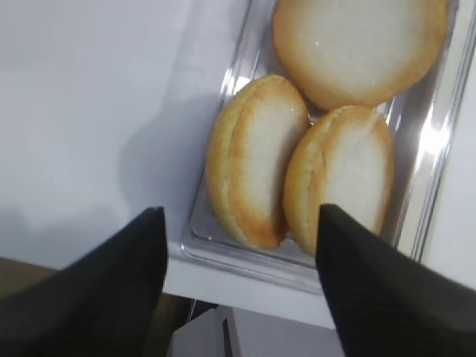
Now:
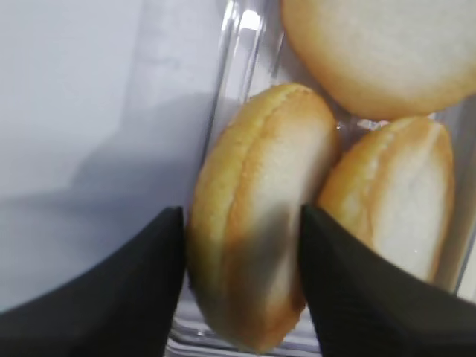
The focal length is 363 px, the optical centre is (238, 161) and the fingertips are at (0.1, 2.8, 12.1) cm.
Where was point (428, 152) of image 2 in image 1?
[369, 129]
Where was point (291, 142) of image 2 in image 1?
[274, 108]
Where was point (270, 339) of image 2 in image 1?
[264, 240]
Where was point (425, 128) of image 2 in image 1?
[366, 113]
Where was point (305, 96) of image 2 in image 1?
[284, 83]
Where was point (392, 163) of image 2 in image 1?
[341, 128]
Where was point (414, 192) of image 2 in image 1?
[358, 153]
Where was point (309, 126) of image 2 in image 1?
[287, 103]
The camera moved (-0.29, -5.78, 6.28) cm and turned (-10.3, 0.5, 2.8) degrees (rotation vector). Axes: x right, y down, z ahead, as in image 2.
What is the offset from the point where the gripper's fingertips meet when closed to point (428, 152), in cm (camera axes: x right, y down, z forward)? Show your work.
Same point in image 1: (369, 129)
Lens distortion: small
Without the rotation = (369, 129) rotated by (10.3, -0.5, -2.8) degrees = (366, 55)
Parallax in y = 55 − 152 = -97 px
Pixels from centre = 55 − 161 = -106 px
Depth = (focal length × move down − pixels from centre × move ahead) / parallax = (363 × (-5.78) − (-106) × 6.28) / (-97) = (-2098.14 − (-665.68)) / (-97) = -1432.46 / (-97) = 14.8 cm
Right of the camera = (x − centre x) × depth / focal length = (428 − 238) × 14.8 / 363 = 7.7 cm
Down from the camera = (y − centre y) × depth / focal length = (152 − 161) × 14.8 / 363 = -0.4 cm
Offset = (right, down, depth) − fingertips = (7.7, -0.4, 14.8) − (0.1, 2.8, 12.1) = (7.6, -3.2, 2.7) cm
Between the fingers? no
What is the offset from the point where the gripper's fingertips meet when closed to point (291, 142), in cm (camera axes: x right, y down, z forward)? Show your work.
Same point in image 1: (274, 108)
Lens distortion: small
Without the rotation = (274, 108) rotated by (10.3, -0.5, -2.8) degrees = (268, 37)
Parallax in y = 37 − 142 = -105 px
Pixels from centre = 37 − 161 = -124 px
Depth = (focal length × move down − pixels from centre × move ahead) / parallax = (363 × (-5.78) − (-124) × 6.28) / (-105) = (-2098.14 − (-778.72)) / (-105) = -1319.42 / (-105) = 12.6 cm
Right of the camera = (x − centre x) × depth / focal length = (291 − 238) × 12.6 / 363 = 1.8 cm
Down from the camera = (y − centre y) × depth / focal length = (142 − 161) × 12.6 / 363 = -0.7 cm
Offset = (right, down, depth) − fingertips = (1.8, -0.7, 12.6) − (0.1, 2.8, 12.1) = (1.7, -3.5, 0.5) cm
Between the fingers? no
